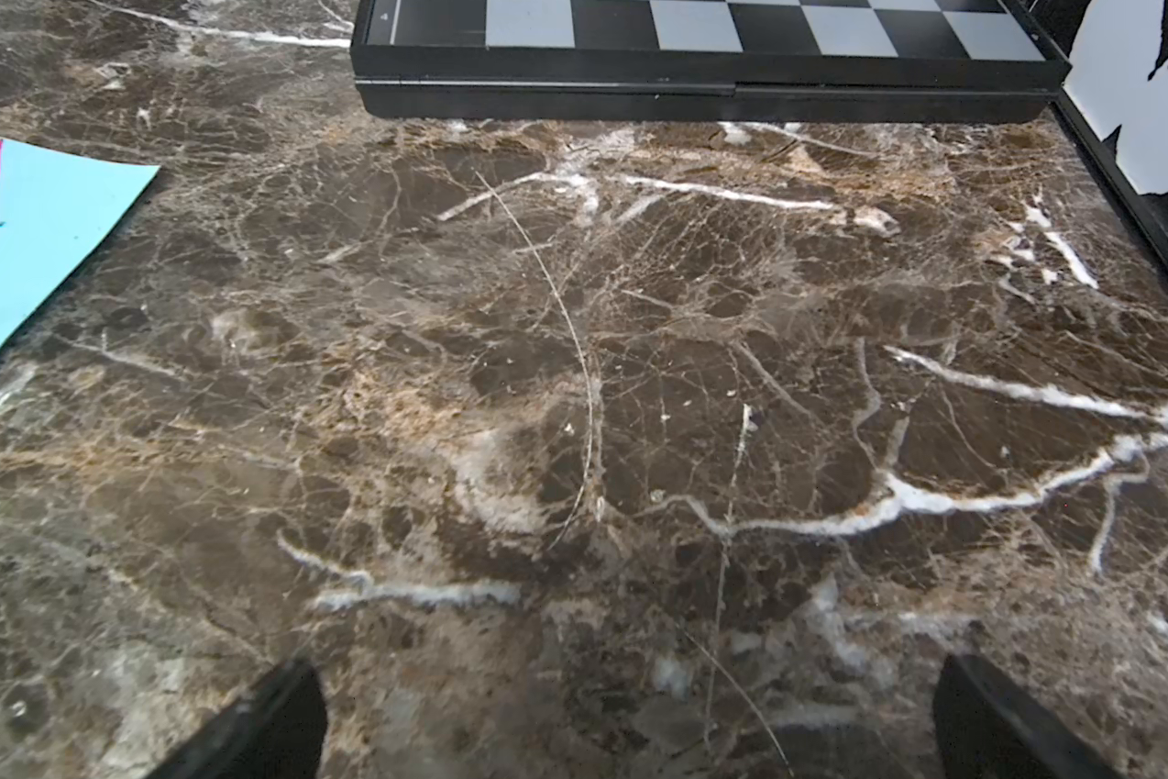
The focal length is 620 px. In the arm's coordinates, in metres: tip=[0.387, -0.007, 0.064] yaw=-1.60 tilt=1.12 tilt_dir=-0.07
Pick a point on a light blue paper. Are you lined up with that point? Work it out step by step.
Light blue paper: pixel (58, 203)
Where the gripper would land if lowered vertically: (601, 732)
Error right in the image ≈ -0.183 m
Error up in the image ≈ 0.133 m
Image right, in the arm's axes = (cos(yaw), sin(yaw)) = (cos(-1.60), sin(-1.60)) = (-0.029, -1.000)
Image up, in the arm's axes = (-sin(yaw), cos(yaw)) = (1.000, -0.029)
Move = error right × image right + error up × image up = -0.183 × (-0.029, -1.000) + 0.133 × (1.000, -0.029) = (0.138, 0.179) m
Target = tip + move = (0.387, -0.007) + (0.138, 0.179) = (0.525, 0.172) m
Distance to move = √(0.138² + 0.179²) = 0.226 m
Lined up (within 0.02 m)? 0.226 ≥ 0.02, so no
